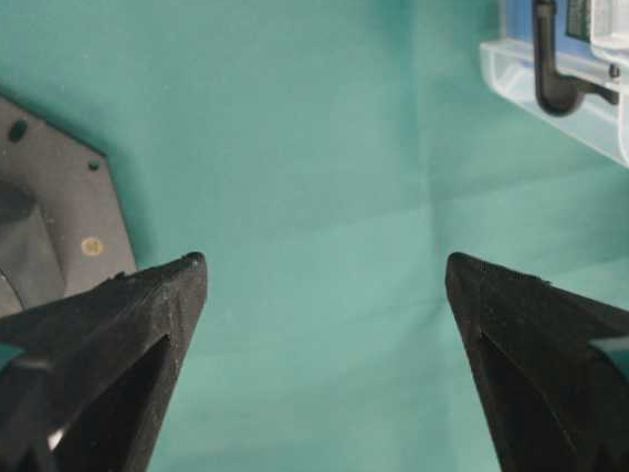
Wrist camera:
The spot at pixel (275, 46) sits three hundred seventy-nine millimetres from the camera.
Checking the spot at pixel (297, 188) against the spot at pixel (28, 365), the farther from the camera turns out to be the spot at pixel (297, 188).
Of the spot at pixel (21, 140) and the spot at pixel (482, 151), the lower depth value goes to the spot at pixel (21, 140).
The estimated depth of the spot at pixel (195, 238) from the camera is four hundred thirteen millimetres.
